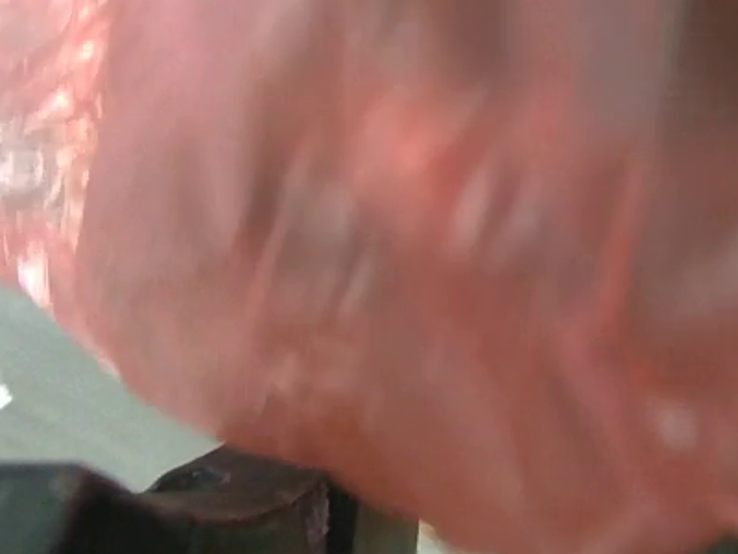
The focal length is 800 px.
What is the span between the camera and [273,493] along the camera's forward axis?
7.2 cm

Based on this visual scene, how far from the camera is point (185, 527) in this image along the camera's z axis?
0.047m

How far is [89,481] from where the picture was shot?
3.8 cm

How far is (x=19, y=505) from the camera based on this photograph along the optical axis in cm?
3.7

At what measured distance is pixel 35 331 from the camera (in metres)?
0.481

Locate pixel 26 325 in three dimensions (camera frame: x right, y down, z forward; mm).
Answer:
(-185, 26, 482)

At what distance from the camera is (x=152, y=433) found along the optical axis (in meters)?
0.462

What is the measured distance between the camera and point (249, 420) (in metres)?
0.107

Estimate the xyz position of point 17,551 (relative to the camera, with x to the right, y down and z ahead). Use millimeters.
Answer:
(-14, 11, 36)

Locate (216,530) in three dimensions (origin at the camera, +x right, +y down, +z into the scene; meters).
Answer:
(-0.008, 0.014, 0.048)

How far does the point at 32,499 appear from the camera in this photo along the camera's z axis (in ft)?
0.121

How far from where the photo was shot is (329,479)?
0.256 feet
